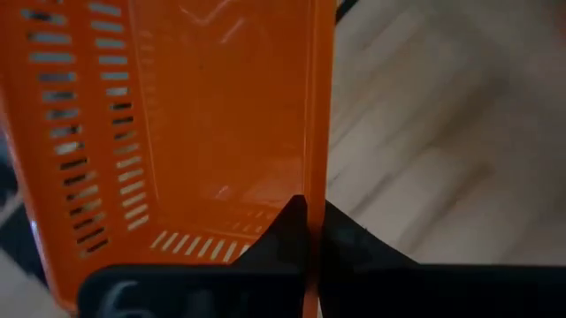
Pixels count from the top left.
point (x=74, y=102) z-depth (mm) = 149
point (x=241, y=180) depth (mm) = 199
closest to lens, point (x=101, y=238) or point (x=192, y=220) = point (x=101, y=238)
lens-to-point (x=247, y=196) distance (mm) = 201
point (x=81, y=115) camera distance (mm) = 152
camera depth of point (x=241, y=42) (mm) = 176
